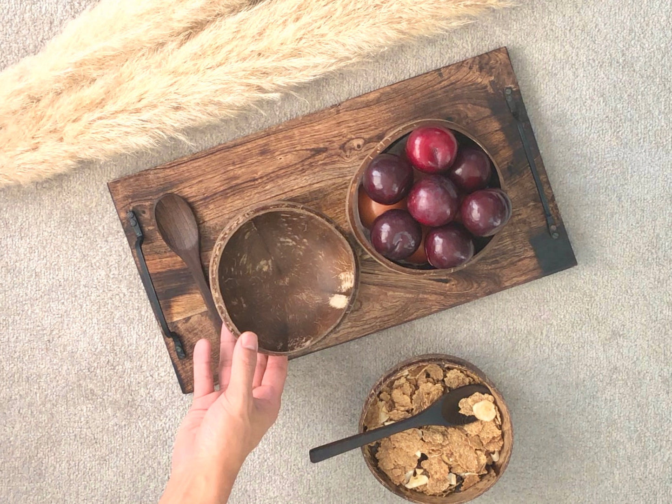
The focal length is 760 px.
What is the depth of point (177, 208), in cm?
72.0
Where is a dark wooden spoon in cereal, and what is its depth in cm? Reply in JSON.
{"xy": [419, 420], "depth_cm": 71.4}
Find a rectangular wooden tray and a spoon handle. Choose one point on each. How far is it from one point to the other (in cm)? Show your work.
Rectangular wooden tray: at (326, 182), depth: about 72.7 cm
Spoon handle: at (365, 438), depth: about 70.5 cm
Gap across the image: about 24.3 cm
Depth gap = 72.7 - 70.5 = 2.2 cm
Straight-line distance = sqrt(gap across the image^2 + depth gap^2) = sqrt(24.3^2 + 2.2^2) = 24.4 cm
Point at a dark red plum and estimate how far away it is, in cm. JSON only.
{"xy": [433, 201], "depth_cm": 62.0}
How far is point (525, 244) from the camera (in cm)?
73.7
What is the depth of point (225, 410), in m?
0.625
